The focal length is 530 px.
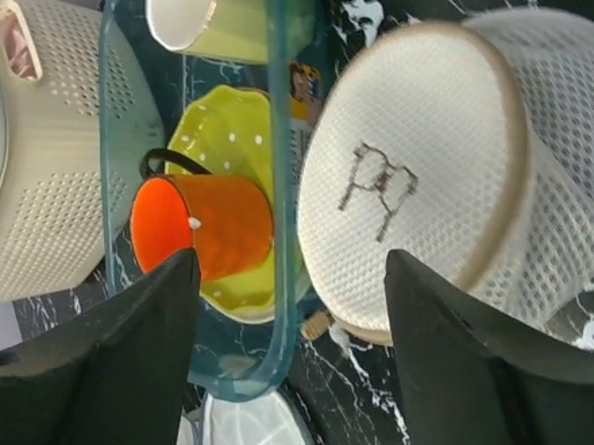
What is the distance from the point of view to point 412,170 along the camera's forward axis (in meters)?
0.25

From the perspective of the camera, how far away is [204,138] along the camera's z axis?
1.605 ft

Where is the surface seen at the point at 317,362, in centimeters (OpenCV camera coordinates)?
(1.7, 11.5, 44.5)

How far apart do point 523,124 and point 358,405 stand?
285mm

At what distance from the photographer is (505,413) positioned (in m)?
0.06

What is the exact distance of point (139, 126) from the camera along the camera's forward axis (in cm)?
54.1

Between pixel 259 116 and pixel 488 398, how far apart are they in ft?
1.26

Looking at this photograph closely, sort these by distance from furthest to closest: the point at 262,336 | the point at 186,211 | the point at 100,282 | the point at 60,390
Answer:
the point at 100,282
the point at 262,336
the point at 186,211
the point at 60,390

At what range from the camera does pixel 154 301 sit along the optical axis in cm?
10.4

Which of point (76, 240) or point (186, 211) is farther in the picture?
point (76, 240)

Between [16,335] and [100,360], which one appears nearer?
[100,360]

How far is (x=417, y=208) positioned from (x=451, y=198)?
0.84 inches

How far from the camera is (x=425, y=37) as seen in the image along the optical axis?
249mm

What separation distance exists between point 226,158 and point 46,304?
0.54 metres

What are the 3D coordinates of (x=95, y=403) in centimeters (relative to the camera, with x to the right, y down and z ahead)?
(-2.8, 2.5, 7.3)

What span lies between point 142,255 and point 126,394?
0.35 meters

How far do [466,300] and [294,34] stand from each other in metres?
0.30

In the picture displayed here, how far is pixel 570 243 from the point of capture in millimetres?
211

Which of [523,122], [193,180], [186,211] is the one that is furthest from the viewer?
[193,180]

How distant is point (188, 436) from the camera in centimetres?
54.8

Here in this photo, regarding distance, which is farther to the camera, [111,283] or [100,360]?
[111,283]

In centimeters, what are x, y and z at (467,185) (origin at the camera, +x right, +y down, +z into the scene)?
(6.9, -1.5, 21.3)

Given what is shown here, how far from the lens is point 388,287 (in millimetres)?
141
